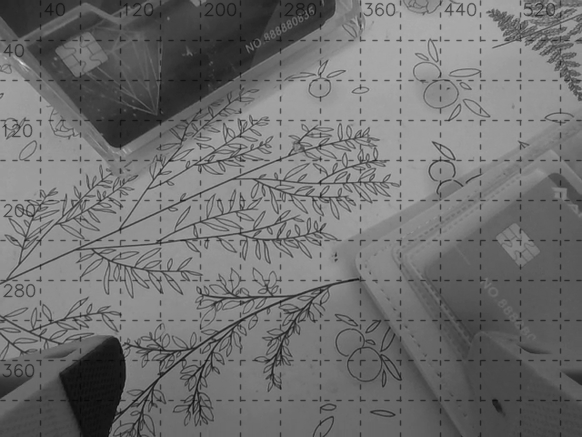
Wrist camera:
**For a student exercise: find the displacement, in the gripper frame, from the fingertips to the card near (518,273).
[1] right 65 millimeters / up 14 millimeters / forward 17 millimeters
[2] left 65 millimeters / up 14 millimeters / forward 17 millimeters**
1

